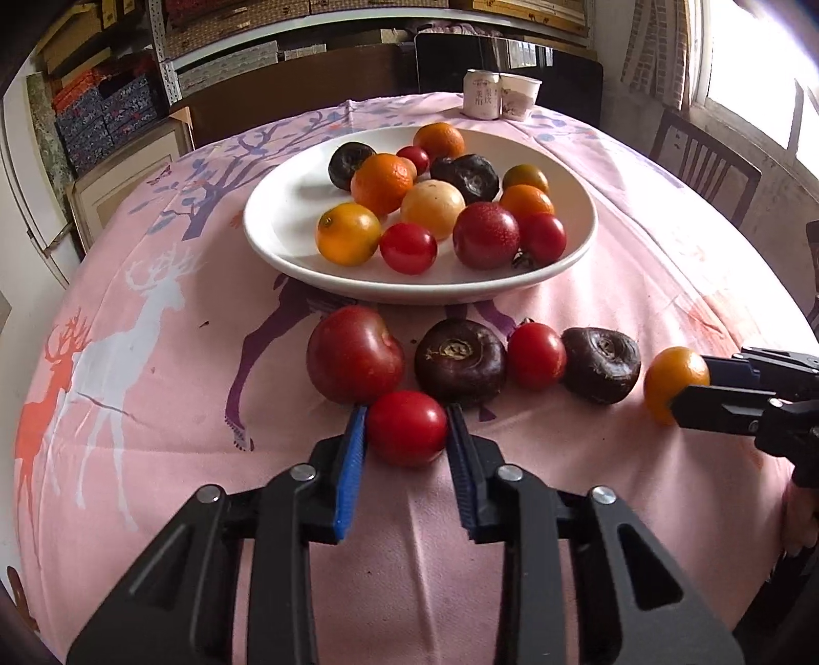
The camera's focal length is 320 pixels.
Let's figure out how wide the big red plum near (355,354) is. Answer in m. 0.037 metres
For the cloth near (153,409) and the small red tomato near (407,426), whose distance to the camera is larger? the cloth
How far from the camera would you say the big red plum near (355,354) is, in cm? 11.5 centimetres
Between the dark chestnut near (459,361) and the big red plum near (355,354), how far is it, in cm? 4.4 centimetres
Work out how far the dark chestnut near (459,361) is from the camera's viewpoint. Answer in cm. 12.9 centimetres
